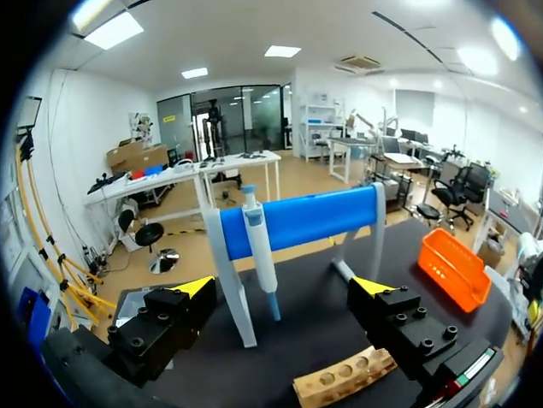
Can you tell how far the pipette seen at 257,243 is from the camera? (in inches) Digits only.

8.4

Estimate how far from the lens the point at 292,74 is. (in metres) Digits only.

4.018

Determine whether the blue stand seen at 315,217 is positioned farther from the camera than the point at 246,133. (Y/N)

N.

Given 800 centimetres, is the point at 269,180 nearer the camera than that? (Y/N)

Y.

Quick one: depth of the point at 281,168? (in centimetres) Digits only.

395.5

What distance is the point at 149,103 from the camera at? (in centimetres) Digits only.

364.6

